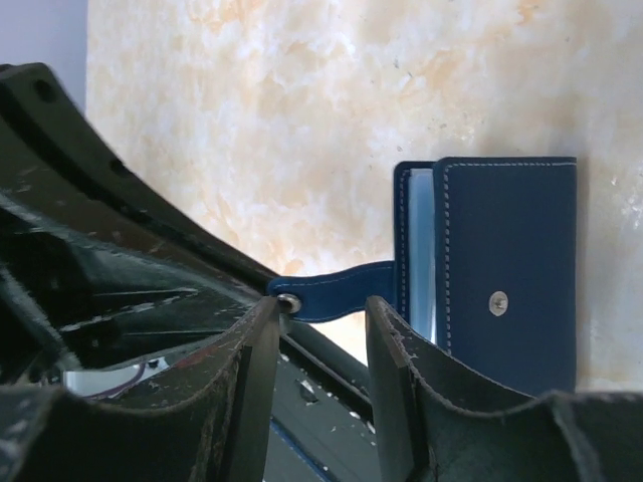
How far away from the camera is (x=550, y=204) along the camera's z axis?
0.527 ft

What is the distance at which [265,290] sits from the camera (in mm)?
160

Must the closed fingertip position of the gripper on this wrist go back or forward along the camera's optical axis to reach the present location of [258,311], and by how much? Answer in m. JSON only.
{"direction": "back", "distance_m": 0.025}

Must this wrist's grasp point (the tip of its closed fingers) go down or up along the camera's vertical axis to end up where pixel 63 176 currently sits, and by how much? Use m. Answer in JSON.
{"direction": "up", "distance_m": 0.043}

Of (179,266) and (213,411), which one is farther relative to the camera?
(179,266)

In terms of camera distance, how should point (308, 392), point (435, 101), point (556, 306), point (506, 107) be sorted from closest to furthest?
point (556, 306) < point (506, 107) < point (435, 101) < point (308, 392)

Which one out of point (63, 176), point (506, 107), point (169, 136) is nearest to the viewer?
point (63, 176)

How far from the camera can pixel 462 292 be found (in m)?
0.150

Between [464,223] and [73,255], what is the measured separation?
133mm

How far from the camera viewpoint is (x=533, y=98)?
0.188m

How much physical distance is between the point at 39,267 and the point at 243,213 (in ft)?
0.707

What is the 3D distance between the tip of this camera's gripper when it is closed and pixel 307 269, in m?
0.156

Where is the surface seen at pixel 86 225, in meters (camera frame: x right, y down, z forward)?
(-0.072, -0.005, 0.135)

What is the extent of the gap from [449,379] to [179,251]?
10.4 cm

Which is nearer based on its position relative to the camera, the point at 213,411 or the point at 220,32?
the point at 213,411

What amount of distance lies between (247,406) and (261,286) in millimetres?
77

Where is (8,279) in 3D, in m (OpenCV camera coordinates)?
(-0.097, 0.012, 0.136)

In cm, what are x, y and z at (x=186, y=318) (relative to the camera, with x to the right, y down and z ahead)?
(-5.0, 2.9, 16.3)

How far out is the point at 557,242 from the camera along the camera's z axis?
0.536 ft

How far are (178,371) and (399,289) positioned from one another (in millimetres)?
100

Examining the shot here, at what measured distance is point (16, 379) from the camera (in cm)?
14.7

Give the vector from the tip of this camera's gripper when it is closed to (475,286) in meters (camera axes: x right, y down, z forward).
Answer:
(0.054, -0.005, 0.003)

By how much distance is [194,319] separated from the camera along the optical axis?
6.42 inches

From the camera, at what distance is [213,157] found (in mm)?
380

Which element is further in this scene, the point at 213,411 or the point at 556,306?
the point at 556,306

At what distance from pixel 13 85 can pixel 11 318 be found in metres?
0.076

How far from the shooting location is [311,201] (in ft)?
0.971
